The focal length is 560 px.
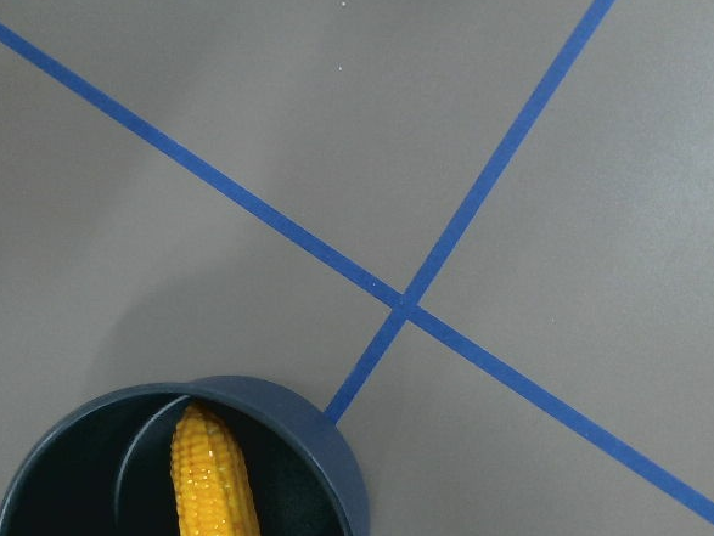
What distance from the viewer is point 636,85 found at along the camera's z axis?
316 mm

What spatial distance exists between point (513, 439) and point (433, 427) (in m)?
0.04

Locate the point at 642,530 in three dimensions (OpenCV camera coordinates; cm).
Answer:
(15.4, 14.2, 29.9)

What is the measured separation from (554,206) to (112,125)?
275 millimetres

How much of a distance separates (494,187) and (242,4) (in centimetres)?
19.3

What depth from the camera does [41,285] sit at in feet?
1.17

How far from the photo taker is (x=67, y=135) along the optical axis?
0.36 metres

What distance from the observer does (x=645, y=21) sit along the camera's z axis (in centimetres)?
31.7

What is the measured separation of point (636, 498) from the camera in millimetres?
301

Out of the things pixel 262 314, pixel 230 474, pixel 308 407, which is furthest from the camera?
pixel 262 314

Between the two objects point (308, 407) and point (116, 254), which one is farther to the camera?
point (116, 254)

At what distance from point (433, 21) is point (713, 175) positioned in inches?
7.11

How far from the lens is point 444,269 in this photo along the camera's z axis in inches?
12.74

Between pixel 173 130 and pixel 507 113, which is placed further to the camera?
pixel 173 130

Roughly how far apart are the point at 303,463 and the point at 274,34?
0.26m

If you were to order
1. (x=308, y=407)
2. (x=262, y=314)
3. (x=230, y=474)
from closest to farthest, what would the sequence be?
(x=230, y=474) < (x=308, y=407) < (x=262, y=314)

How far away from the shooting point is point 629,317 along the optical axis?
0.31 m

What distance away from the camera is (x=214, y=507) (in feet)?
0.92

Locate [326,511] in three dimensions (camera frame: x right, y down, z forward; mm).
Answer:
(-17, 138, 317)

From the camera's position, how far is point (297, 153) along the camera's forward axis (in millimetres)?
340

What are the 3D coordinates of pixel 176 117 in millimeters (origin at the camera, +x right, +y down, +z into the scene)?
(-112, -94, 353)

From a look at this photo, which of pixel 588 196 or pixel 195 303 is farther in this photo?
pixel 195 303

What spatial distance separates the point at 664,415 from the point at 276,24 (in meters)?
0.32
